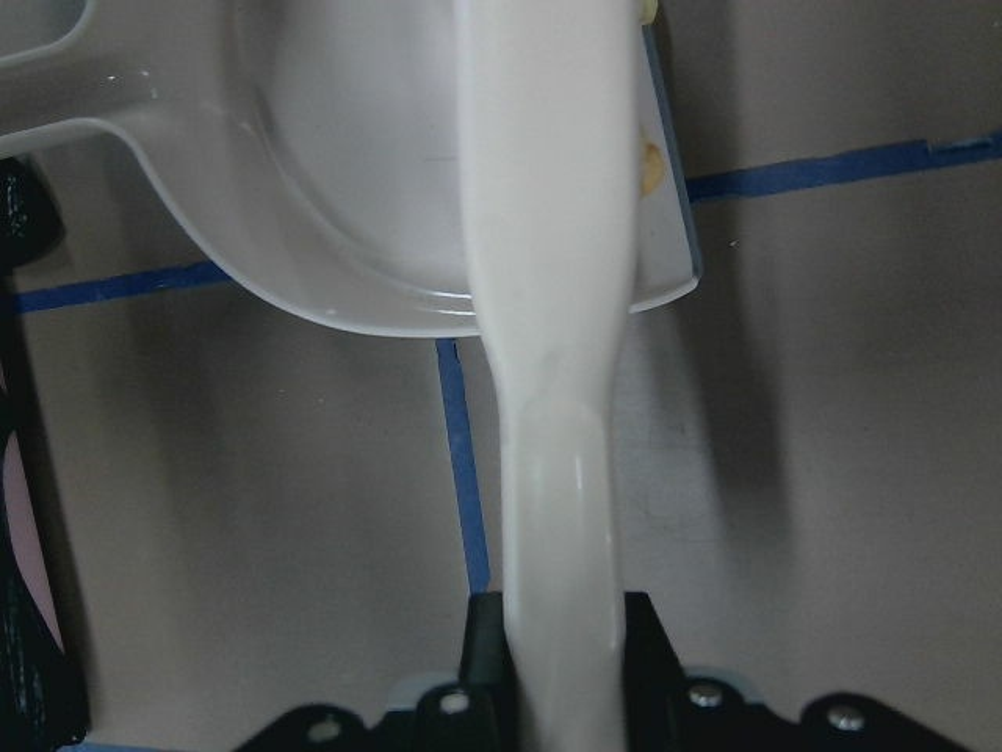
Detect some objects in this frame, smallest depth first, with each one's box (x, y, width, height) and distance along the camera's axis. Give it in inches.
blue tape: [687, 132, 315, 72]; 9.4 in
blue tape: [435, 338, 55, 256]; 11.5 in
blue tape: [16, 262, 214, 51]; 12.5 in
black pink pouch: [0, 160, 88, 592]; 13.6 in

